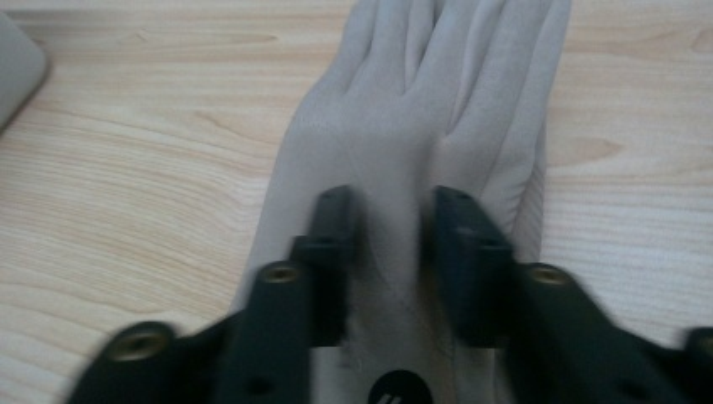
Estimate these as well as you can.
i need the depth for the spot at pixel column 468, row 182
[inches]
I'd estimate 4.0 inches.

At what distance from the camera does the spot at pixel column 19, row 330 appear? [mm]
Roughly 147 millimeters from the viewpoint.

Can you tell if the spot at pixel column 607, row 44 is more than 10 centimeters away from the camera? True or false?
true

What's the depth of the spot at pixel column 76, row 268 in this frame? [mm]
The spot at pixel column 76, row 268 sits about 156 millimeters away.

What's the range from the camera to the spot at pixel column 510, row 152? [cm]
10.4 centimeters.

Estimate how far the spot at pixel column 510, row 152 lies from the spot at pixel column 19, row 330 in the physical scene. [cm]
The distance is about 19.6 centimeters.

